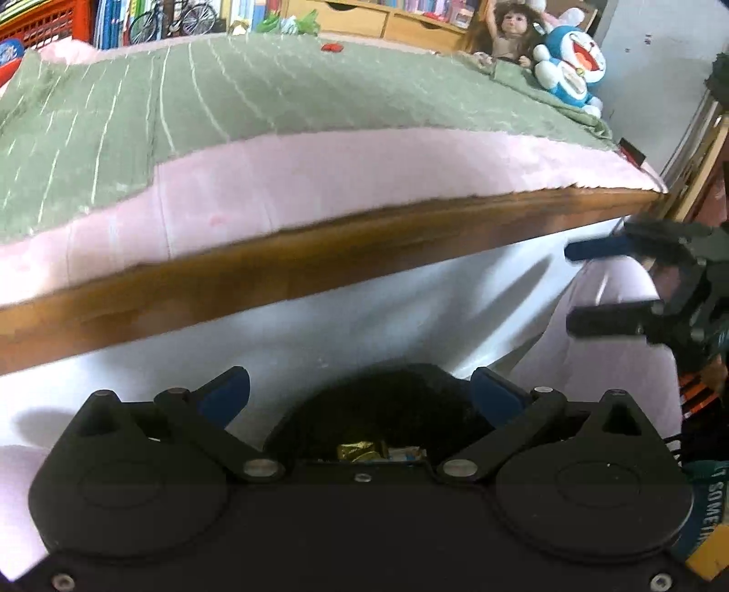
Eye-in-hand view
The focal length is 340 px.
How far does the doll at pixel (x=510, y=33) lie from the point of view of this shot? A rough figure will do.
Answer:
60 centimeters from the camera.
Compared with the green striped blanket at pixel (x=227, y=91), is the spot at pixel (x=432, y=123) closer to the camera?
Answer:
No.
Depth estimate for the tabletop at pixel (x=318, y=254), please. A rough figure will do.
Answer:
The camera is 17 centimeters from the tabletop at pixel (x=318, y=254).
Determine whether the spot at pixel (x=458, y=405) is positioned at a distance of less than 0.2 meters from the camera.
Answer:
No.
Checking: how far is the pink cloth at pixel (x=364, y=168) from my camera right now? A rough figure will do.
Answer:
The depth is 18 centimeters.
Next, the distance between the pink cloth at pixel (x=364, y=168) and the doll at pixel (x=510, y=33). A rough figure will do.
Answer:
About 77 centimeters.
